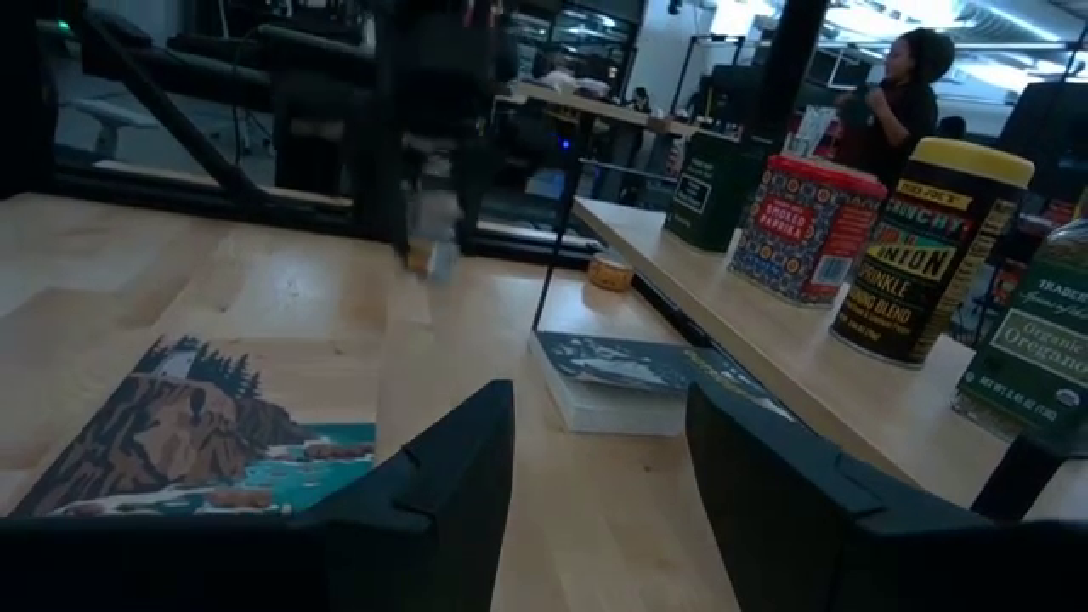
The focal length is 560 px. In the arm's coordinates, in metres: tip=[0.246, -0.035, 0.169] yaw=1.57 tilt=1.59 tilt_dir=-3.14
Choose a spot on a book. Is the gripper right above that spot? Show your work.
Book: at (617, 381)
Spot straight below the gripper: below the image
Gap right in the image ~ 0.082 m
Gap up in the image ~ 0.318 m
Image right, in the arm's axes = (cos(yaw), sin(yaw)) = (cos(1.57), sin(1.57)) = (0.001, 1.000)
Image up, in the arm's axes = (-sin(yaw), cos(yaw)) = (-1.000, 0.001)
Move = gap right * image right + gap up * image up = 0.082 * (0.001, 1.000) + 0.318 * (-1.000, 0.001) = (-0.318, 0.082) m
New position = tip + move = (0.246, -0.035) + (-0.318, 0.082) = (-0.072, 0.047) m
Length of the move = sqrt((-0.318)**2 + 0.082**2) = 0.328 m
Lined up (within 0.02 m)? 0.328 >= 0.02, so no
